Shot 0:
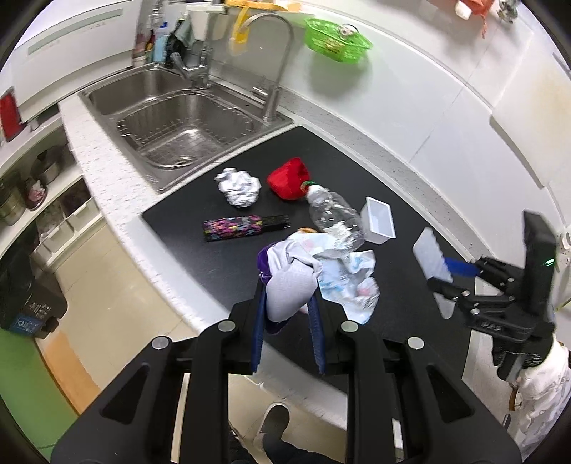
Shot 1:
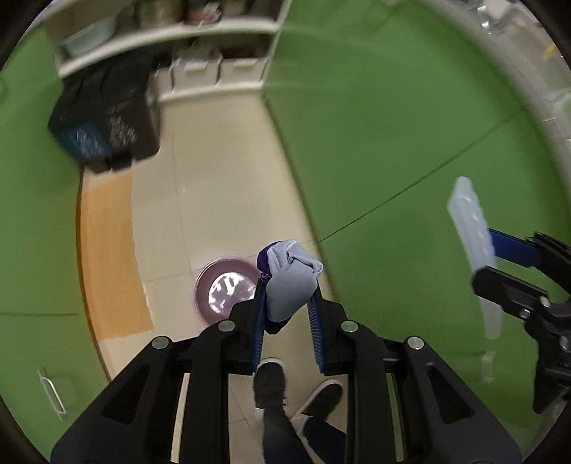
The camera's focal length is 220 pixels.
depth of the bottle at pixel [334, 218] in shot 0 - 14 inches.
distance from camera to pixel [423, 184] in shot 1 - 13 inches.
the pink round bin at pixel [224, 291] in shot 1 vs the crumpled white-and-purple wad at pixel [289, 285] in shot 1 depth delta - 21 inches.
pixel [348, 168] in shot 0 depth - 19 inches.
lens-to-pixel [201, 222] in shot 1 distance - 29 inches.
